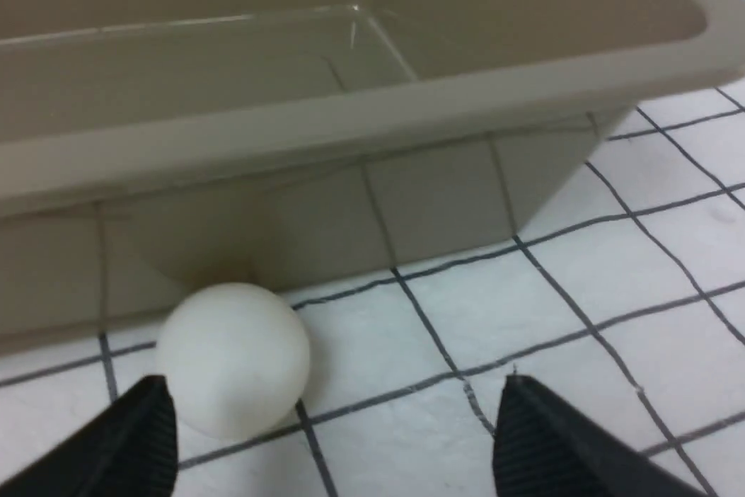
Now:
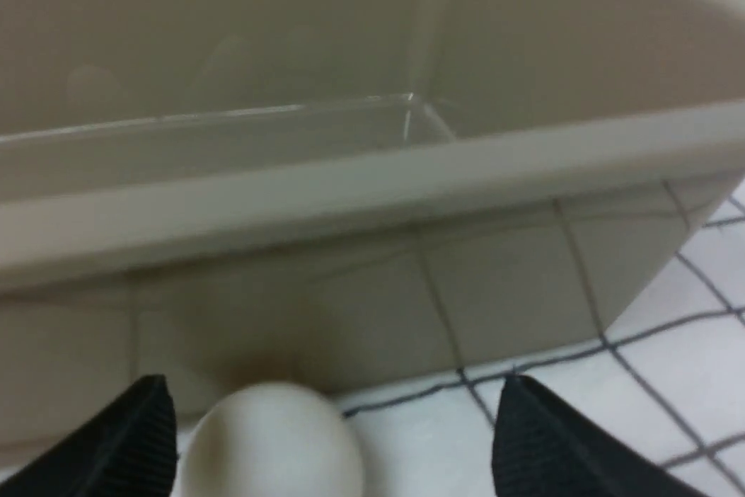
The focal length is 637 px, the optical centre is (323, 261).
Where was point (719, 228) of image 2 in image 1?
[627, 139]
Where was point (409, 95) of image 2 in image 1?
[355, 6]
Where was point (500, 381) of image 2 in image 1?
[427, 277]
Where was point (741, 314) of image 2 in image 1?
[636, 217]
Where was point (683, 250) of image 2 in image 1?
[591, 159]
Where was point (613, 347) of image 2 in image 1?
[525, 246]
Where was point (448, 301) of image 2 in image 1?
[381, 210]
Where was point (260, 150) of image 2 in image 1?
[207, 62]
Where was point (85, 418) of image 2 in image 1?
[65, 315]
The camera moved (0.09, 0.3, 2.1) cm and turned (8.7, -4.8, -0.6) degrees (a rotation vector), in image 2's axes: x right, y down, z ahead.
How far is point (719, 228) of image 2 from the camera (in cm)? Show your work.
Match in image 1: (627, 139)
Lens distortion: small
With the camera's turn undone = (627, 139) rotated by (-8.7, 4.8, 0.6) degrees = (690, 238)
Disparity in x = 690 − 719 = -29 px
Pixels from centre = 690 − 323 = 367 px
Depth = (focal length × move right − pixels from centre × move ahead) / disparity = (637 × 0.09 − 367 × 2.1) / (-29) = (57.33 − 770.7) / (-29) = -713.37 / (-29) = 24.6 cm
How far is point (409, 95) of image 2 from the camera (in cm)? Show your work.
Match in image 1: (355, 6)
Lens distortion: small
With the camera's turn undone = (355, 6) rotated by (-8.7, 4.8, 0.6) degrees = (408, 112)
Disparity in y = 112 − 95 = 17 px
Pixels from centre = 112 − 261 = -149 px
Depth = (focal length × move down − pixels from centre × move ahead) / disparity = (637 × 0.3 − (-149) × 2.1) / 17 = (191.1 − (-312.9)) / 17 = 504 / 17 = 29.6 cm
